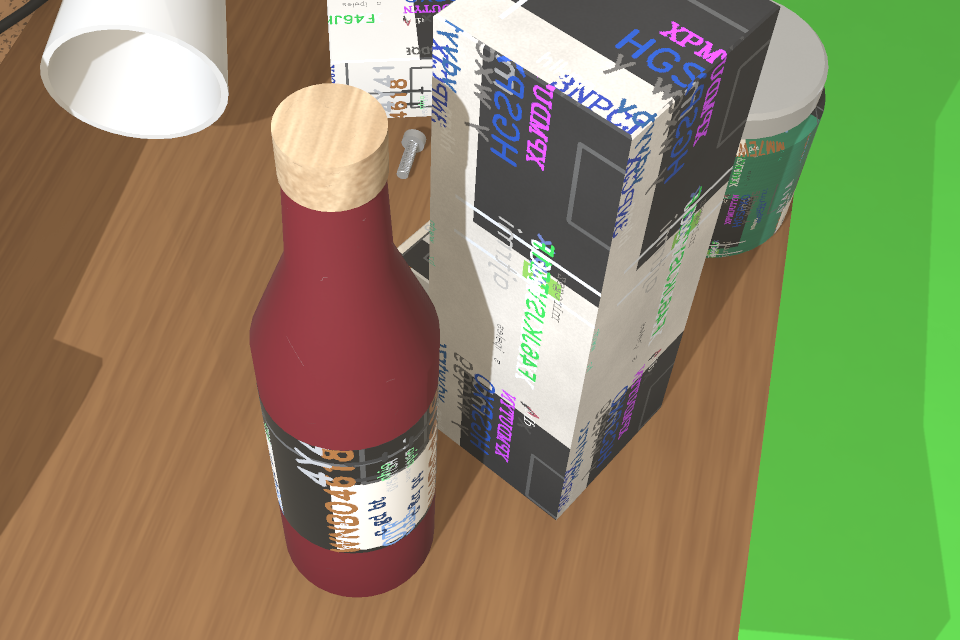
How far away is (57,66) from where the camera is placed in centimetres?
53.9

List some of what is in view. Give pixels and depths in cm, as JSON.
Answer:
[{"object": "box", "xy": [575, 216], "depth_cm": 38.1}]

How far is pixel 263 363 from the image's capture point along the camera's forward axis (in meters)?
0.393

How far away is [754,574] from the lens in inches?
51.05

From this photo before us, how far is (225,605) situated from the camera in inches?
19.56

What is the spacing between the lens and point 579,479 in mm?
514

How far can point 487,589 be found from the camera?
505 millimetres

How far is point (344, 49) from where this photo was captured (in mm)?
621

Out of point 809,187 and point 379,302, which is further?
point 809,187

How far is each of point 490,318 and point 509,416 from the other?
0.177ft

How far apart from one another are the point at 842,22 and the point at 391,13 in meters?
1.300

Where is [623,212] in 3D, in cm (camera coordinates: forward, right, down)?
(37.0, 4.1, -3.1)

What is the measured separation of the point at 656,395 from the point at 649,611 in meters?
0.090

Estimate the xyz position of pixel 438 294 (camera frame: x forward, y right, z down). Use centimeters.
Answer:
(47.0, -1.5, -0.9)

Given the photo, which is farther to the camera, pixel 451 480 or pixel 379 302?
pixel 451 480

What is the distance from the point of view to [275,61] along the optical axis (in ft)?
2.203

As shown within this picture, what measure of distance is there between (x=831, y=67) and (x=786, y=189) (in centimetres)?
123.4

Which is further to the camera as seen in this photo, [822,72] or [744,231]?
[744,231]
